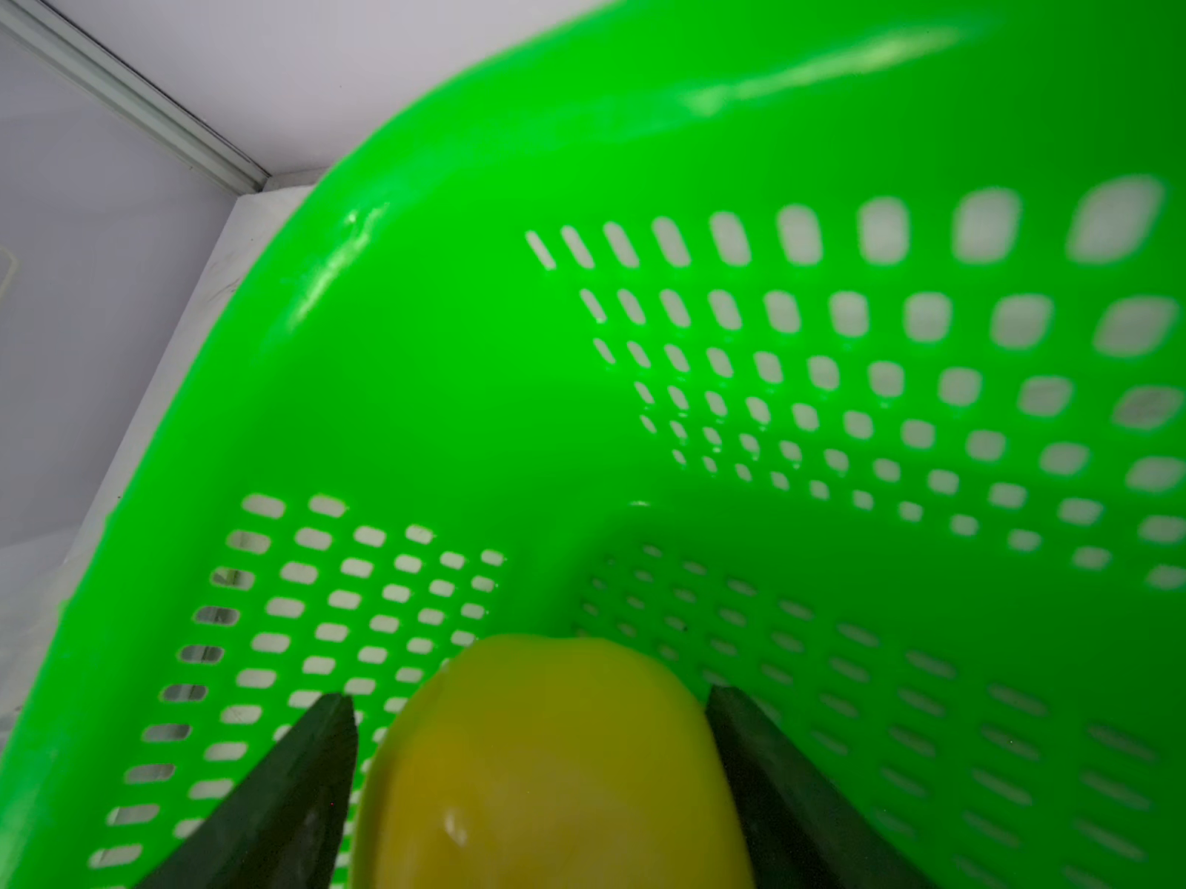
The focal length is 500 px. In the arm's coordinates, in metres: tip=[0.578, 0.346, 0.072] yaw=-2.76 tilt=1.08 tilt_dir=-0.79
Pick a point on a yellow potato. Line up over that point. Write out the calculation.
Yellow potato: pixel (553, 769)
Where the gripper would land: (518, 715)
Gap right in the picture ≈ 0.017 m
Gap up in the picture ≈ -0.007 m
Picture right, in the arm's axes = (cos(yaw), sin(yaw)) = (cos(-2.76), sin(-2.76)) = (-0.928, -0.372)
Picture up, in the arm's axes = (-sin(yaw), cos(yaw)) = (0.372, -0.928)
Move = gap right × picture right + gap up × picture up = 0.017 × (-0.928, -0.372) + (-0.007) × (0.372, -0.928) = (-0.018, 0.000) m
Target = tip + move = (0.578, 0.346) + (-0.018, 0.000) = (0.560, 0.346) m
Length of the move = √((-0.018)² + 0.000²) = 0.018 m
Already lined up (within 0.02 m)? 0.018 < 0.02, so yes
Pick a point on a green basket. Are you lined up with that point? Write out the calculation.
Green basket: pixel (436, 384)
Where the gripper would land: (518, 715)
Gap right in the picture ≈ -0.002 m
Gap up in the picture ≈ 0.057 m
Picture right, in the arm's axes = (cos(yaw), sin(yaw)) = (cos(-2.76), sin(-2.76)) = (-0.928, -0.372)
Picture up, in the arm's axes = (-sin(yaw), cos(yaw)) = (0.372, -0.928)
Move = gap right × picture right + gap up × picture up = -0.002 × (-0.928, -0.372) + 0.057 × (0.372, -0.928) = (0.023, -0.052) m
Target = tip + move = (0.578, 0.346) + (0.023, -0.052) = (0.601, 0.294) m
Length of the move = √(0.023² + (-0.052)²) = 0.057 m
Lined up (within 0.02 m)? 0.057 ≥ 0.02, so no
